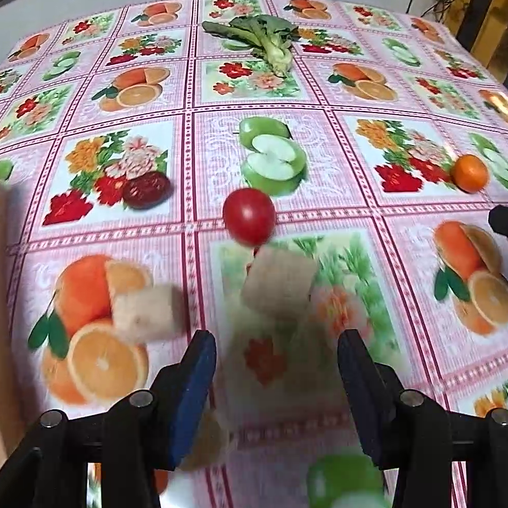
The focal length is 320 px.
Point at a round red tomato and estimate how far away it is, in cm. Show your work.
Position in the image: (249, 216)
Endpoints: (249, 187), (249, 247)
Apparent size = 247 - 187 = 60 px
True size ~ 3.3 cm
Distance from the camera = focal length * true size / apparent size = 320 * 3.3 / 60 = 17.6 cm
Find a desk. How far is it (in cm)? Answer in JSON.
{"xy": [395, 248], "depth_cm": 19.5}
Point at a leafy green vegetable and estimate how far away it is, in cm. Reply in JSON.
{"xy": [264, 39], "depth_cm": 29.4}
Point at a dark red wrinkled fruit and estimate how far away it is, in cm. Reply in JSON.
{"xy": [146, 190], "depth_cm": 17.9}
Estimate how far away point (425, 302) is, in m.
0.177
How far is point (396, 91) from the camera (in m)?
0.309
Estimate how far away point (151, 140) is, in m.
0.225
